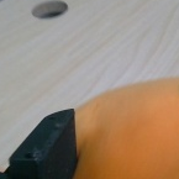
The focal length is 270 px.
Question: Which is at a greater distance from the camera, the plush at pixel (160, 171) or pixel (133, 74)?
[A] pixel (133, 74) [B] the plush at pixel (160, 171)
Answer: [A] pixel (133, 74)

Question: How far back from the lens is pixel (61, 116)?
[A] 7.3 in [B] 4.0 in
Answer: [B] 4.0 in

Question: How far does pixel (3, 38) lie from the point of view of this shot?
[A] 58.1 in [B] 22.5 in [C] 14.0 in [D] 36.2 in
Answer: [C] 14.0 in

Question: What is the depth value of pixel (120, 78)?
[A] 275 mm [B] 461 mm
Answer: [A] 275 mm

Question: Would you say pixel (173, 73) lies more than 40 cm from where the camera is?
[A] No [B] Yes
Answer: [A] No

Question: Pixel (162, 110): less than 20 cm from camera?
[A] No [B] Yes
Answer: [B] Yes

